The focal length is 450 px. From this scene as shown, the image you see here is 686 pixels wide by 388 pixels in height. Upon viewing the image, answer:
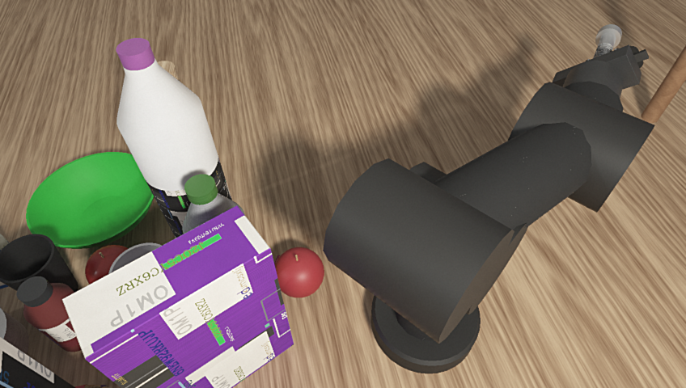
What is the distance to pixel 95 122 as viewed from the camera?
824mm

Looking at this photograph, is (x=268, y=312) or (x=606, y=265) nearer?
(x=268, y=312)

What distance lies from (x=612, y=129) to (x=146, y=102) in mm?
445

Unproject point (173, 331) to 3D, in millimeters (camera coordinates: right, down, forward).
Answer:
(-141, 114, 379)

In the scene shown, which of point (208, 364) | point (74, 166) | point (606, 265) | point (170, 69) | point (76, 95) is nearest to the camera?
point (208, 364)

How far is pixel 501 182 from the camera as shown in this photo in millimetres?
366

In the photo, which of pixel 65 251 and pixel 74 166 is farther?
pixel 74 166

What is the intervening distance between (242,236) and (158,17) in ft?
2.846

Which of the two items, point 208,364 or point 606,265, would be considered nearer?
point 208,364

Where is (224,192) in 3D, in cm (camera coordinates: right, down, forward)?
(-15.0, -0.2, 57.4)

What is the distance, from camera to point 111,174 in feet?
2.336

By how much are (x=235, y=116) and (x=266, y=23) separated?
325 mm

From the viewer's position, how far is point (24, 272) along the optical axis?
577 mm

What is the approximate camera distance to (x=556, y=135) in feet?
1.389

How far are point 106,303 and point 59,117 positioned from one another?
2.044 feet

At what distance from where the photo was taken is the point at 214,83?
0.894 metres

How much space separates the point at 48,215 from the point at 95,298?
0.375 metres

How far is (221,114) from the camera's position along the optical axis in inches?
32.87

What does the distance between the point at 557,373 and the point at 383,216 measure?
364 mm

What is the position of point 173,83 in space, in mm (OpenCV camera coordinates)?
(-170, -111, 456)

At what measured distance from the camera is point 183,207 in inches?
21.16

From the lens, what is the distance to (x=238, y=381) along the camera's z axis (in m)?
0.523

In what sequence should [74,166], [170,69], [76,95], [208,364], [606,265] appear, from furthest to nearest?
[76,95]
[74,166]
[606,265]
[170,69]
[208,364]
